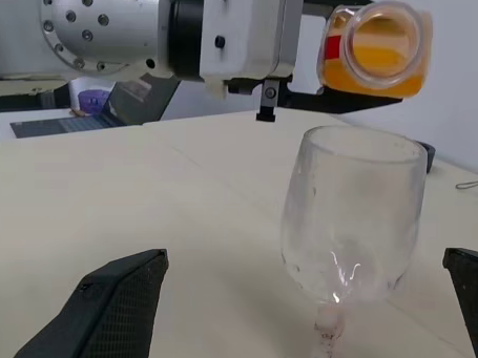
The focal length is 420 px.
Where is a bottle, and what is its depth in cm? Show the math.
Location: (376, 44)
Opposite edges: (322, 40), (430, 54)
Span in the image = √((430 − 322)² + (54 − 40)²) = 109 px
Physical span ≈ 5.8 cm
Distance from the camera = focal length × physical span / span in the image = 420 × 5.8 / 109 = 22.3 cm
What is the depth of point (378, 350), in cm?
31.2
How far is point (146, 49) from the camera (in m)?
0.239
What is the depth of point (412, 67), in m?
0.221
